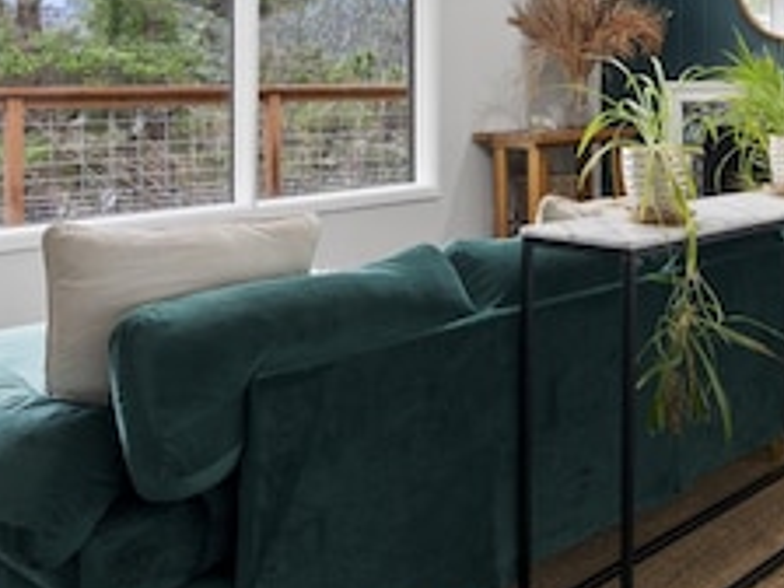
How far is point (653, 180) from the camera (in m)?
2.30
